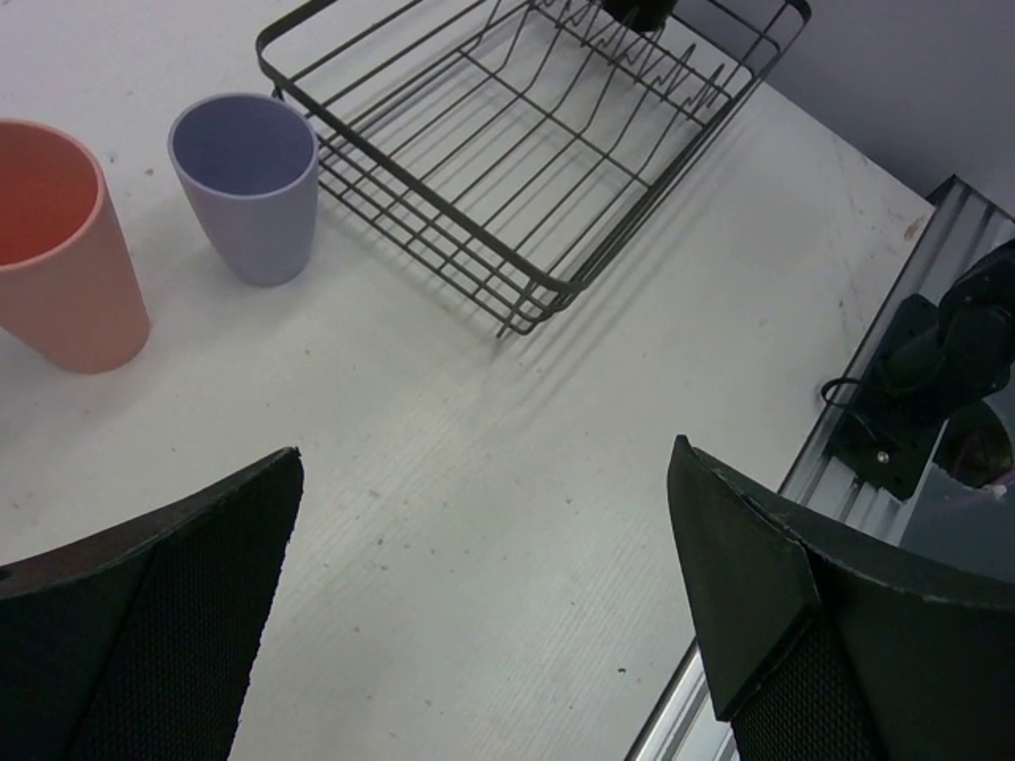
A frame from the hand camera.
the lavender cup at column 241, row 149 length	114 mm
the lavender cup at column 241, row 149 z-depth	378 mm
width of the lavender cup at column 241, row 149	74 mm
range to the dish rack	528 mm
